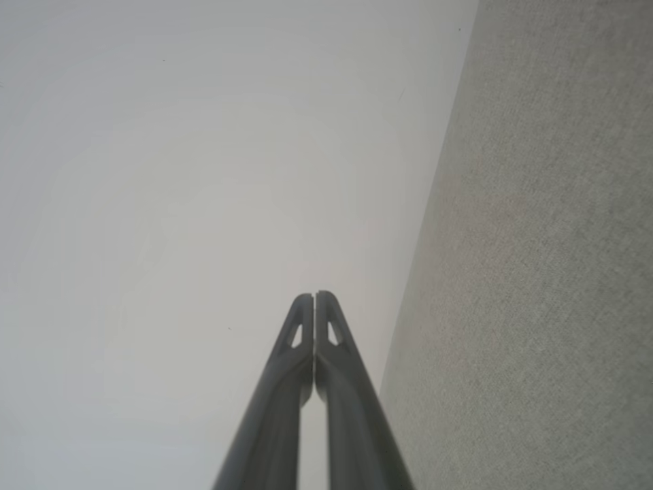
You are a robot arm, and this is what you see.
The distance from the camera to the spot at pixel <445, 379> minus the distance to the spot at pixel <539, 287> comes out to 0.133 metres.
The estimated depth of the spot at pixel <488, 263> from the camera is 0.262 metres.
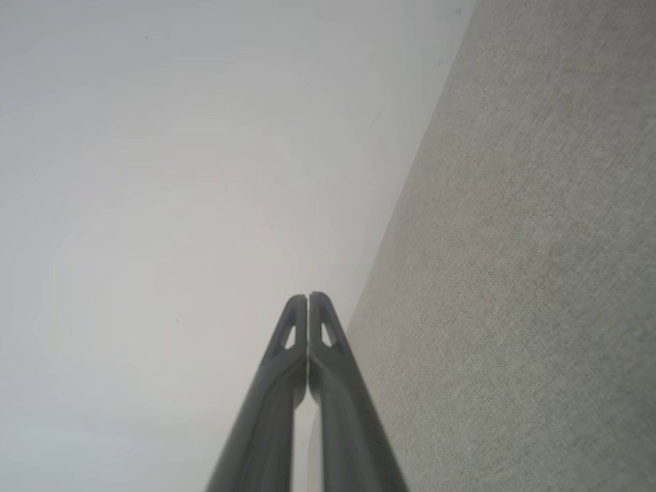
The distance from the camera to the spot at pixel <581, 272> minus the distance to the spot at pixel <641, 330> comes out to 0.027 metres.
The estimated depth of the spot at pixel <378, 307> from the camera is 0.424 metres.
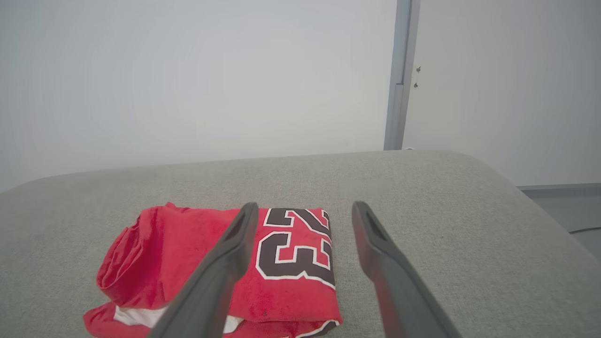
The distance from the camera to the spot at pixel <255, 143> minus the distance to the spot at pixel <395, 265> comes out to 0.608 metres.
The estimated depth of the spot at pixel <132, 120> from the camera is 0.653 metres.
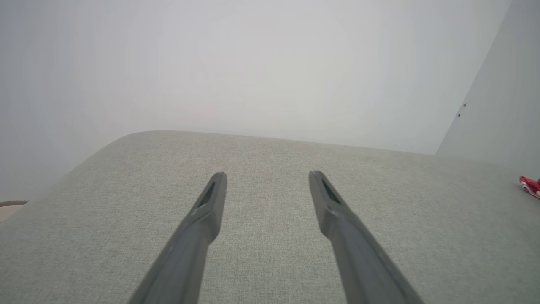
The distance from the camera to the spot at pixel <230, 249> minus the distance to the spot at pixel <342, 208> comes out to 0.158 metres.
The estimated depth of the spot at pixel <391, 188> from the camera is 0.360 metres.
